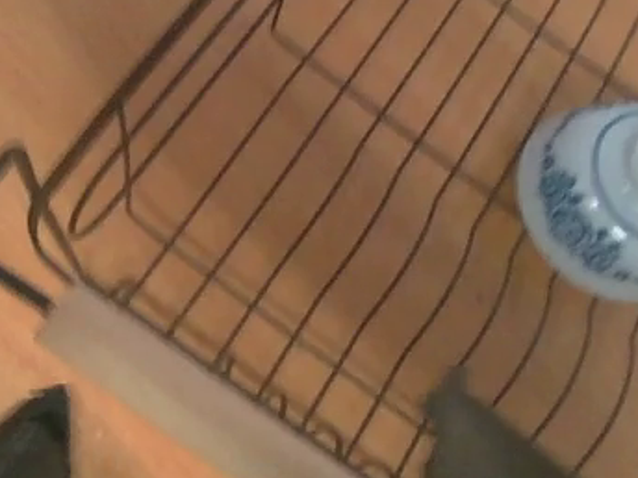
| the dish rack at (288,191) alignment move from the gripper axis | Right by 2 centimeters; down by 11 centimeters. |
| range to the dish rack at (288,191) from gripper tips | 32 centimeters. |
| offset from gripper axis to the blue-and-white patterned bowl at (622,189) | Right by 19 centimeters; down by 10 centimeters. |
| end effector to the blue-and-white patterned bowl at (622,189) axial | 27 centimeters. |
